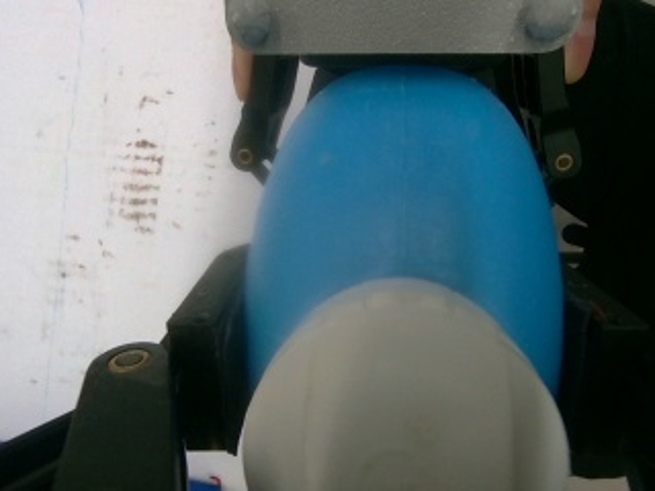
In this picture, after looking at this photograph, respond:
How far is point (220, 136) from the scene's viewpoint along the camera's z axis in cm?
34.2

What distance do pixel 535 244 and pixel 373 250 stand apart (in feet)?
0.089

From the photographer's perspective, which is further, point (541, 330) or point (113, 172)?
point (113, 172)

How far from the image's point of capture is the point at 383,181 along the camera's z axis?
0.066 meters

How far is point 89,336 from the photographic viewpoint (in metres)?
0.363

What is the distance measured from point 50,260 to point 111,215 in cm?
6.5

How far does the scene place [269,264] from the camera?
7.3cm

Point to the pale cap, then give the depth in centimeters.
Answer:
(406,399), 5.2 centimeters

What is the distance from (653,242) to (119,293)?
0.442 meters

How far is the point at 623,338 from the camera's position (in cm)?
6.9

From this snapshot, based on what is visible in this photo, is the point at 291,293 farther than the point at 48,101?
No

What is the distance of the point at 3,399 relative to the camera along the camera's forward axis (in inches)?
14.75

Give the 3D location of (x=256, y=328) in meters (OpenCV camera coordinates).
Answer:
(-0.012, 0.014, 0.076)

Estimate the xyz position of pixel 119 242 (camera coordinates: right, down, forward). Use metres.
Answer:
(-0.164, -0.002, 0.355)

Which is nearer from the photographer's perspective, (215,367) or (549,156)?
(215,367)

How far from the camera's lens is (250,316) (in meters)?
0.078

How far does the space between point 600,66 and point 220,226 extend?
36.8 cm

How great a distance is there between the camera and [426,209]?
65mm
